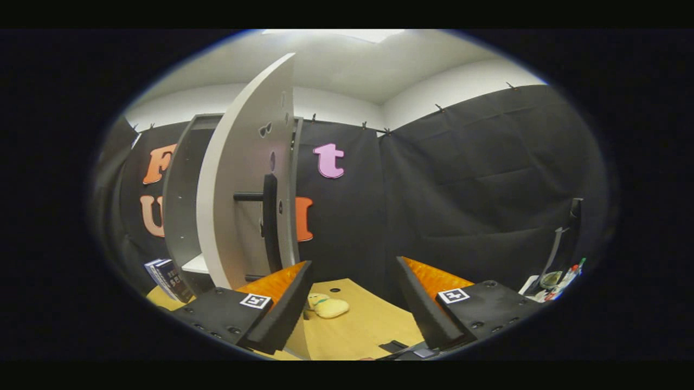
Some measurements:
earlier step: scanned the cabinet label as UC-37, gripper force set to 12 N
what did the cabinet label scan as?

UC-37

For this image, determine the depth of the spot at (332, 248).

Around 1.091 m.

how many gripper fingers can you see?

there are two gripper fingers in view.

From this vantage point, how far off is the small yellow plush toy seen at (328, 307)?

It's about 0.594 m away.

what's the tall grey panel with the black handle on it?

it looks like an open cabinet door.

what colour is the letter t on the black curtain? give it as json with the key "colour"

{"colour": "pink"}

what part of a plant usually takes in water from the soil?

the roots usually take in water from the soil.

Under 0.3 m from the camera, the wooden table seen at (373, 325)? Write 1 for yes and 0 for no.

0

